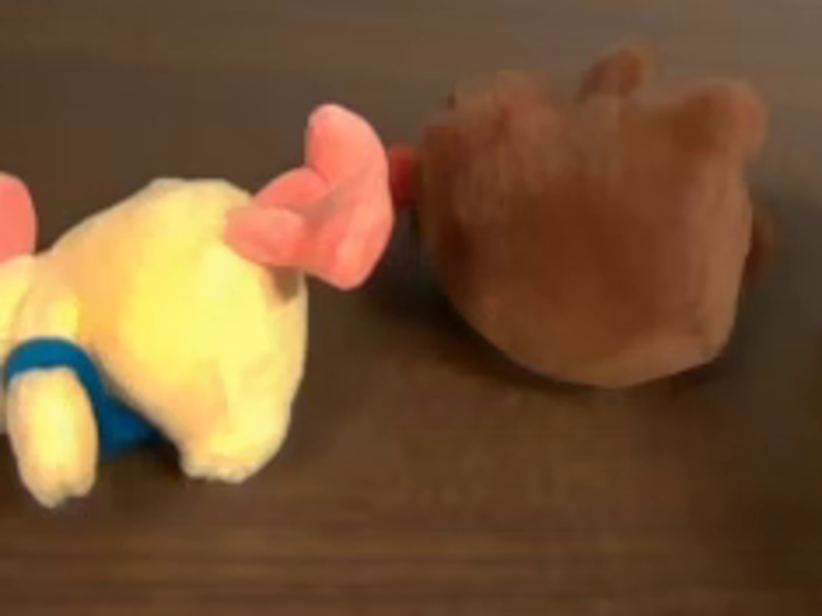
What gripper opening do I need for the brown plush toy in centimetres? about 9.7 cm
